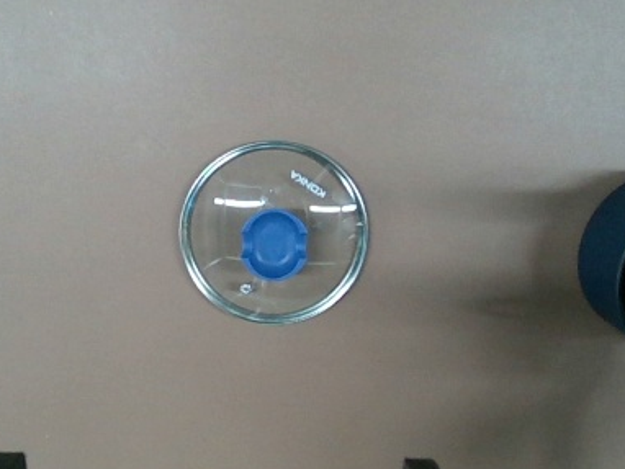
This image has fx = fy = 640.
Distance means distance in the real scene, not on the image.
How far off is the spot at pixel (4, 239) from the spot at pixel (242, 466)?
0.325 metres
How far off is the spot at pixel (467, 371) from the spot at pixel (596, 461)?
0.168 metres
How far off is the spot at pixel (617, 285) from the spot at pixel (223, 142)?
0.352 metres
Could you estimate how far the spot at pixel (4, 239) is from the camera?
0.573 metres
Can you tell if the spot at pixel (596, 461) is more than 0.4 metres away from the camera?
Yes
What's the range from the camera to the spot at pixel (467, 371)?
0.629 metres
I'm trying to figure out how much farther back the spot at pixel (242, 466) is than the spot at pixel (617, 285). Any idea?
0.099 metres
